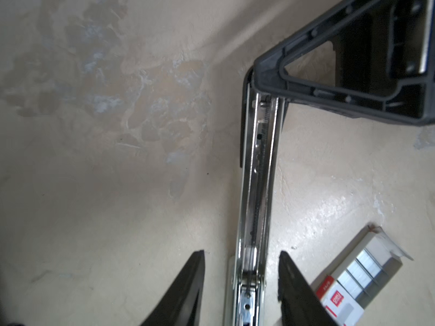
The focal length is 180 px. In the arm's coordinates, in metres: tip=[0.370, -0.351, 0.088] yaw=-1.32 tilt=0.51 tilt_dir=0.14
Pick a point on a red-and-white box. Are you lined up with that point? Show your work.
Red-and-white box: at (338, 300)
Going straight down, the gripper lands at: (232, 221)
Gap right in the image ≈ 0.094 m
Gap up in the image ≈ -0.065 m
Image right, in the arm's axes = (cos(yaw), sin(yaw)) = (cos(-1.32), sin(-1.32)) = (0.248, -0.969)
Image up, in the arm's axes = (-sin(yaw), cos(yaw)) = (0.969, 0.248)
Move = gap right × image right + gap up × image up = 0.094 × (0.248, -0.969) + (-0.065) × (0.969, 0.248) = (-0.040, -0.107) m
Goal = tip + move = (0.370, -0.351) + (-0.040, -0.107) = (0.330, -0.458) m
Distance to move = √((-0.040)² + (-0.107)²) = 0.114 m
Lined up (within 0.02 m)? 0.114 ≥ 0.02, so no
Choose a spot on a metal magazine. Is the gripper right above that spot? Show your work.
Metal magazine: at (257, 174)
Going straight down, the gripper lands at: (232, 221)
Gap right in the image ≈ 0.016 m
Gap up in the image ≈ 0.041 m
Image right, in the arm's axes = (cos(yaw), sin(yaw)) = (cos(-1.32), sin(-1.32)) = (0.248, -0.969)
Image up, in the arm's axes = (-sin(yaw), cos(yaw)) = (0.969, 0.248)
Move = gap right × image right + gap up × image up = 0.016 × (0.248, -0.969) + 0.041 × (0.969, 0.248) = (0.044, -0.005) m
Goal = tip + move = (0.370, -0.351) + (0.044, -0.005) = (0.414, -0.356) m
Distance to move = √(0.044² + (-0.005)²) = 0.044 m
Lined up (within 0.02 m)? 0.044 ≥ 0.02, so no
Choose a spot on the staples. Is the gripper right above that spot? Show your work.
Staples: at (359, 271)
Going straight down, the gripper lands at: (232, 221)
Gap right in the image ≈ 0.116 m
Gap up in the image ≈ -0.044 m
Image right, in the arm's axes = (cos(yaw), sin(yaw)) = (cos(-1.32), sin(-1.32)) = (0.248, -0.969)
Image up, in the arm's axes = (-sin(yaw), cos(yaw)) = (0.969, 0.248)
Move = gap right × image right + gap up × image up = 0.116 × (0.248, -0.969) + (-0.044) × (0.969, 0.248) = (-0.014, -0.123) m
Goal = tip + move = (0.370, -0.351) + (-0.014, -0.123) = (0.356, -0.474) m
Distance to move = √((-0.014)² + (-0.123)²) = 0.124 m
Lined up (within 0.02 m)? 0.124 ≥ 0.02, so no
